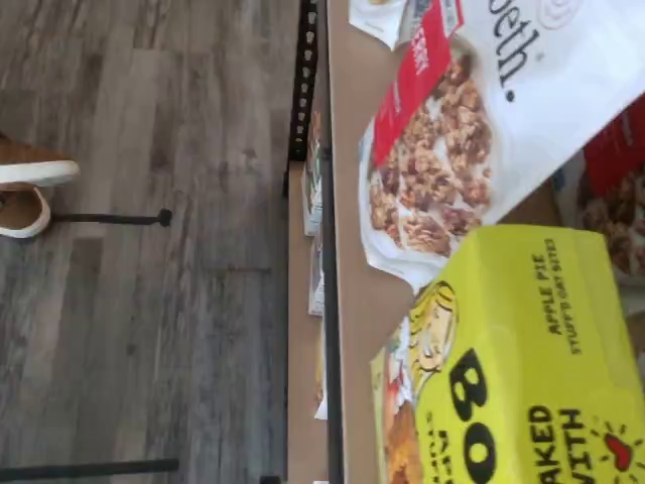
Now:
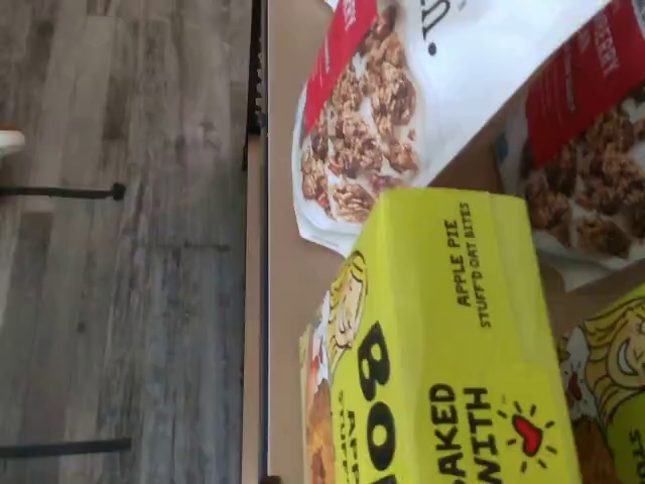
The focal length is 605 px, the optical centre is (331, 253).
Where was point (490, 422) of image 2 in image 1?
[584, 441]
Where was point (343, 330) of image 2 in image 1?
[429, 355]
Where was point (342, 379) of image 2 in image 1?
[430, 401]
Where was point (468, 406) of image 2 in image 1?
[564, 426]
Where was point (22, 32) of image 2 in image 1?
[73, 66]
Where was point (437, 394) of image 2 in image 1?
[535, 415]
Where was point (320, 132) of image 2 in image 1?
[391, 168]
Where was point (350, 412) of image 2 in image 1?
[441, 432]
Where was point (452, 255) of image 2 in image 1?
[540, 287]
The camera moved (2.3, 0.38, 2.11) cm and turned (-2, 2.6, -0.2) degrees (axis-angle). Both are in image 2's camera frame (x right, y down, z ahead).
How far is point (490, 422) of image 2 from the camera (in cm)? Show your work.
Match in image 1: (584, 441)
Lens distortion: small
With the camera's turn undone = (584, 441) rotated by (2, -2.6, 0.2) degrees = (549, 416)
Parallax in x = 549 - 490 = 59 px
Pixels from centre = 549 - 331 = 218 px
Depth = (focal length × move right - pixels from centre × move ahead) / parallax = (605 × 2.3 - 218 × 2.11) / 59 = (1391.5 - 459.98) / 59 = 931.52 / 59 = 15.8 cm
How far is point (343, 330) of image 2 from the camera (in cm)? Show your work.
Match in image 1: (429, 355)
Lens distortion: small
With the camera's turn undone = (429, 355) rotated by (2, -2.6, 0.2) degrees = (400, 333)
Parallax in x = 400 - 343 = 57 px
Pixels from centre = 400 - 331 = 69 px
Depth = (focal length × move right - pixels from centre × move ahead) / parallax = (605 × 2.3 - 69 × 2.11) / 57 = (1391.5 - 145.59) / 57 = 1245.91 / 57 = 21.9 cm
